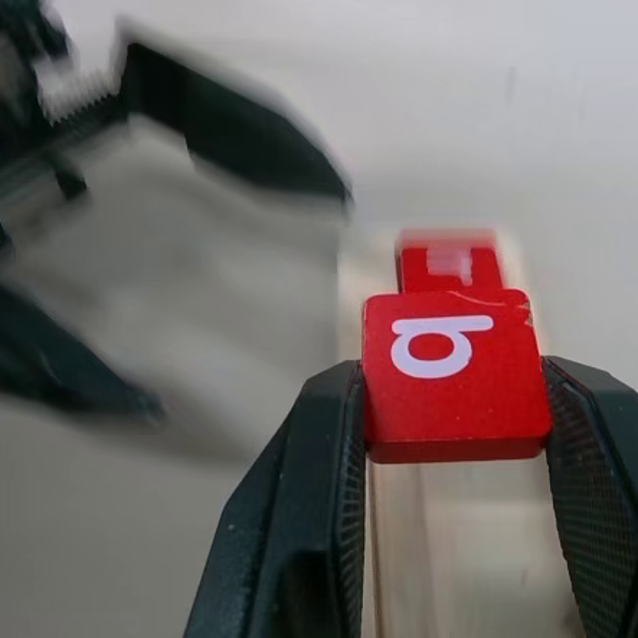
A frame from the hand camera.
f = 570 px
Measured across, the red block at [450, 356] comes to 2.9 cm.
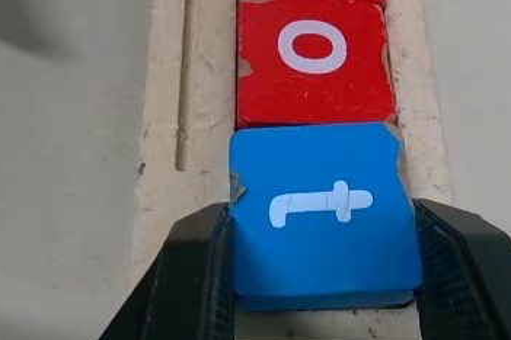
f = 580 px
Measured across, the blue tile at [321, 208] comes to 2.8 cm.
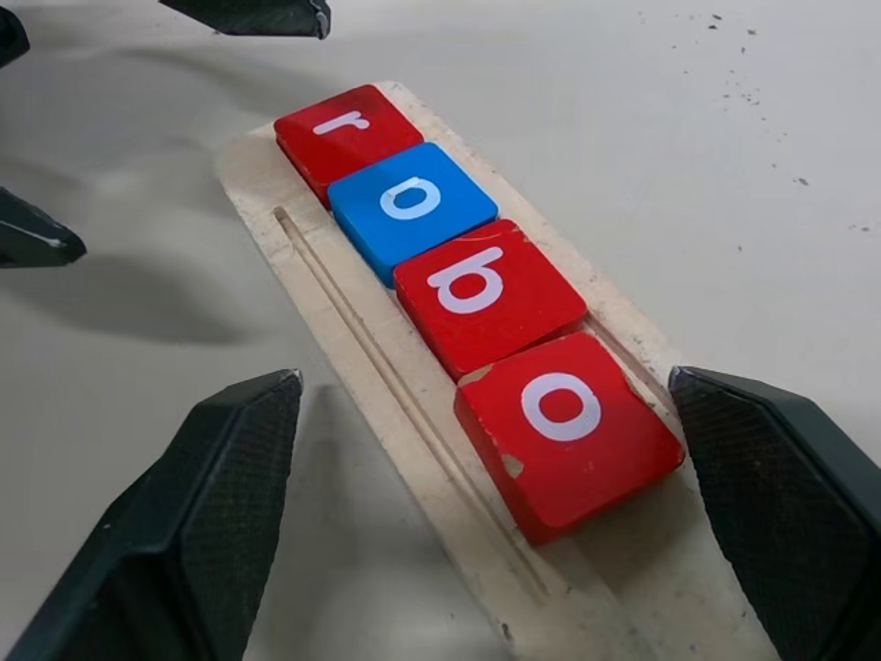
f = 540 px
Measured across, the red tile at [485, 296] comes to 3.1 cm.
